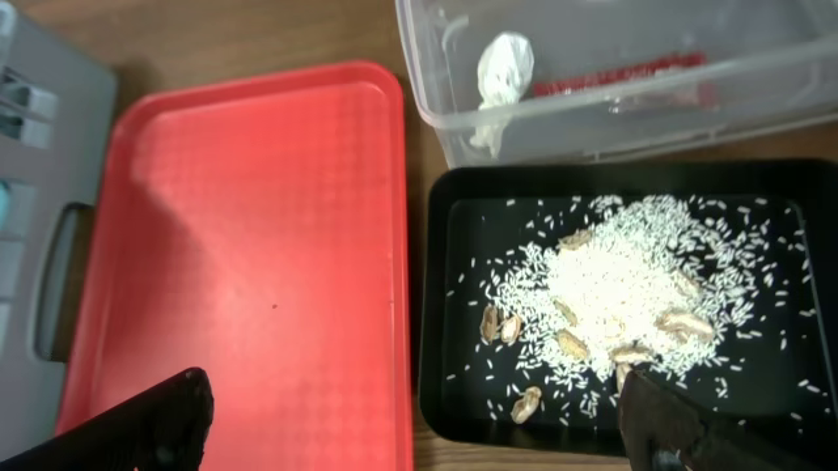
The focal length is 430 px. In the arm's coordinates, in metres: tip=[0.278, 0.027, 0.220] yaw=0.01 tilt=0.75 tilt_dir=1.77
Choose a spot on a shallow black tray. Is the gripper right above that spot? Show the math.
Shallow black tray: pixel (475, 226)
Spot straight below the gripper: (470, 374)
Error right in the picture ~ 0.008 m
Error up in the picture ~ 0.112 m
Picture right, in the arm's axes = (cos(yaw), sin(yaw)) = (cos(0.01), sin(0.01)) = (1.000, 0.010)
Picture up, in the arm's axes = (-sin(yaw), cos(yaw)) = (-0.010, 1.000)
Move = error right * picture right + error up * picture up = 0.008 * (1.000, 0.010) + 0.112 * (-0.010, 1.000) = (0.007, 0.112) m
Goal = tip + move = (0.278, 0.027) + (0.007, 0.112) = (0.285, 0.139) m
Length of the move = sqrt(0.007**2 + 0.112**2) = 0.112 m
Lined up (within 0.02 m)? 0.112 >= 0.02, so no
